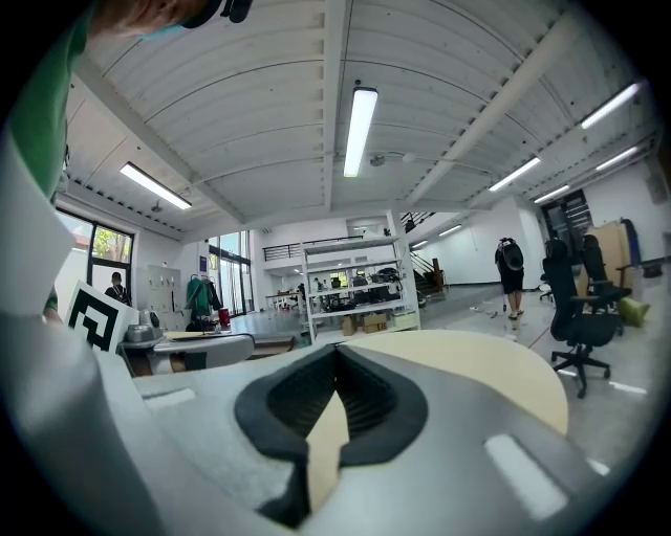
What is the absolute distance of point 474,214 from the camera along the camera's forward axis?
13.374ft

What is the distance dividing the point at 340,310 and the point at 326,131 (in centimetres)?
264.7

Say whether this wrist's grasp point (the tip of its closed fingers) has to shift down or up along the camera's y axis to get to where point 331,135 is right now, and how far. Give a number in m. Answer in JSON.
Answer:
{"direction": "up", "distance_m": 1.481}

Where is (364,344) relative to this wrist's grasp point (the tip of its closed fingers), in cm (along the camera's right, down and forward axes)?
(16.4, 41.8, 76.9)

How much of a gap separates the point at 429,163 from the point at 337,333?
3.48m

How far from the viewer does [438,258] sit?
542.1 cm

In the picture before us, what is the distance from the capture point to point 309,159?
1.96 metres

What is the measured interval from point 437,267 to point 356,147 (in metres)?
5.08

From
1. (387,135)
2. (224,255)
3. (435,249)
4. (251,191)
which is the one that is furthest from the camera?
(435,249)

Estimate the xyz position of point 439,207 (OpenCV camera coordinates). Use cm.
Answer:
(262.6, -151.1, 351.0)

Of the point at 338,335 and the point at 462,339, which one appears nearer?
the point at 462,339

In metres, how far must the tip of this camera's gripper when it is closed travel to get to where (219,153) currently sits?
2.48

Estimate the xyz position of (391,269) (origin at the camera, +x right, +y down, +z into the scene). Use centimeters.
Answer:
(96.6, 6.0, 274.6)

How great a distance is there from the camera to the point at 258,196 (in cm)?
255.7

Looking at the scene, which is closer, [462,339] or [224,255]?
[462,339]

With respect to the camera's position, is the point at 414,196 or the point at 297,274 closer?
the point at 414,196

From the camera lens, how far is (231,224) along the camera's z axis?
9.964 feet

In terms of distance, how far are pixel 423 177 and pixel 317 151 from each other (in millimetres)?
2092

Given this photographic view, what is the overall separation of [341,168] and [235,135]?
155.2 cm

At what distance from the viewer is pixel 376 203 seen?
11.043ft

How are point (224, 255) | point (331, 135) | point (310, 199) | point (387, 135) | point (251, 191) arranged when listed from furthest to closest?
1. point (224, 255)
2. point (310, 199)
3. point (251, 191)
4. point (387, 135)
5. point (331, 135)

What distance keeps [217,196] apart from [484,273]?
23.941 ft

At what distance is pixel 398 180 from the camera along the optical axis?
2711mm

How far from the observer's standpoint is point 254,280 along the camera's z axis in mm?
5078

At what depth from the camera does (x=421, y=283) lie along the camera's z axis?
17.261ft

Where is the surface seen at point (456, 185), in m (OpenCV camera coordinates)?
(2.706, -1.841, 2.858)

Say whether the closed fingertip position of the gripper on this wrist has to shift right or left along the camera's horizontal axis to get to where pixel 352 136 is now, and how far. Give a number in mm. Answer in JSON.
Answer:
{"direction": "right", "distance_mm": 154}
